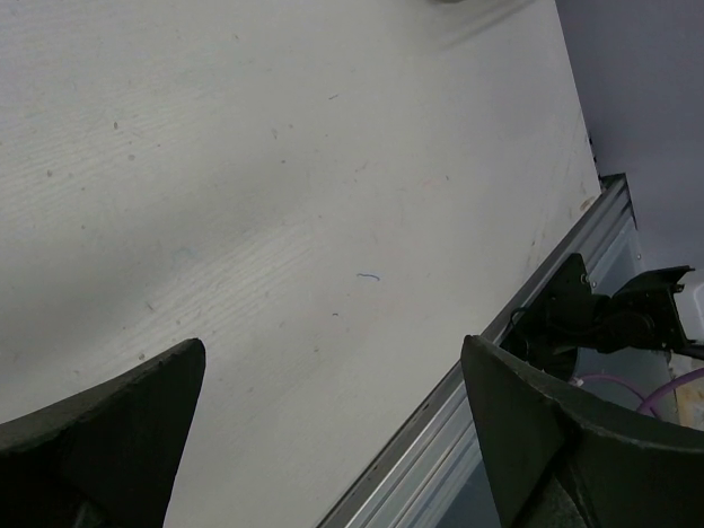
Pixel (425,143) nearer to the lens than pixel (694,64)? Yes or no?
=> Yes
In the actual world, pixel (138,496) is how far from pixel (63,88)? A rough figure will do.
=> 22 centimeters
How much distance lies between pixel (624,200) and pixel (102,26), point to point? A rough figure will do.
=> 71 centimeters
closer to camera: pixel (624,200) or pixel (138,496)?
=> Pixel (138,496)
Where along the depth axis is pixel (63,88), counting from the camera? A rough figure will do.
=> 23 centimeters
